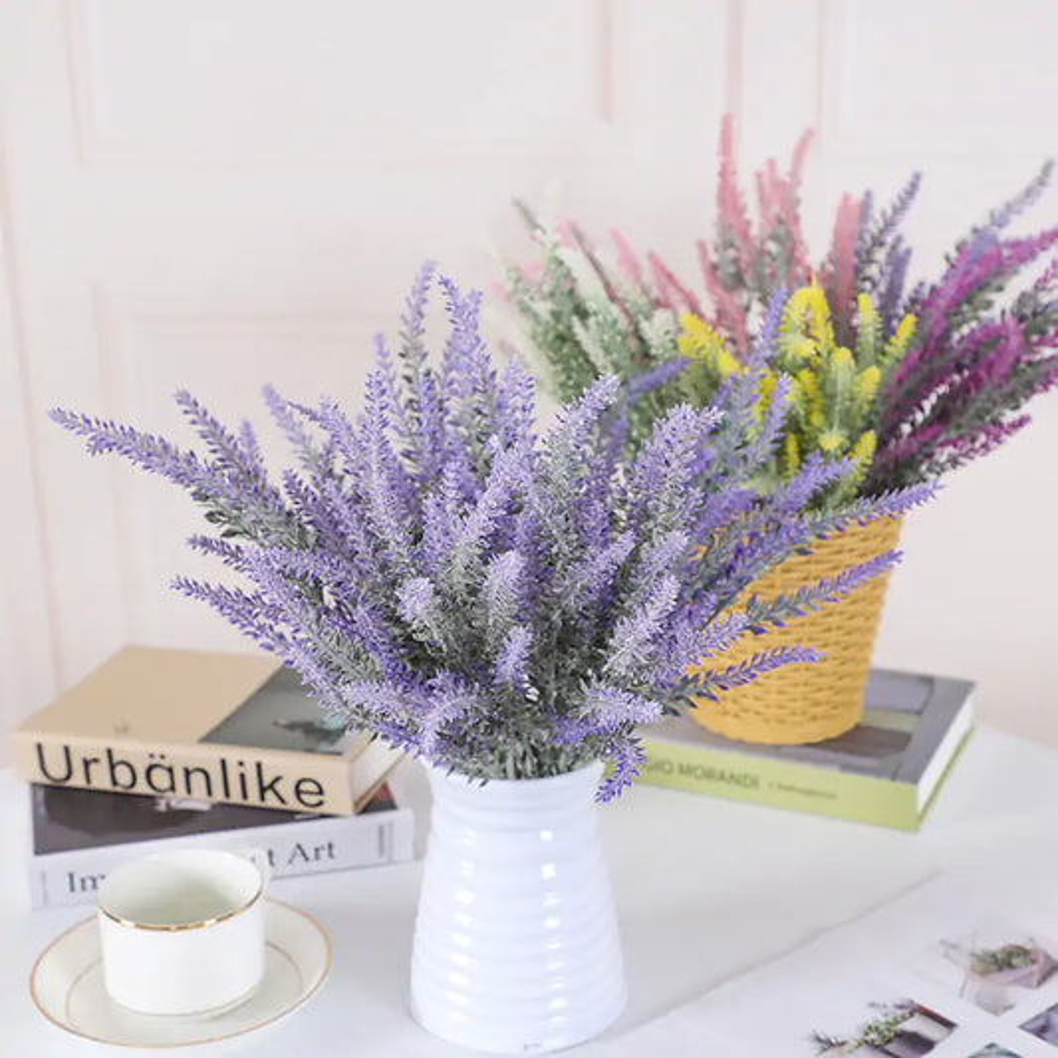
[INFO] estimated depth of the gold rimmed cup located at [183, 929]: 1.1 m
[INFO] farther-by the yellow woven basket located at [820, 630] vs the white ceramic vase located at [517, 916]: 0.3 m
[INFO] distance between the gold rimmed cup located at [183, 929] and the yellow woven basket located at [820, 630]: 0.4 m
[INFO] nearer item, the purple lavender bouquet located at [499, 552] vs the book with white cover located at [195, 824]: the purple lavender bouquet
[INFO] distance camera to the white saucer located at [118, 1025]: 1.2 m
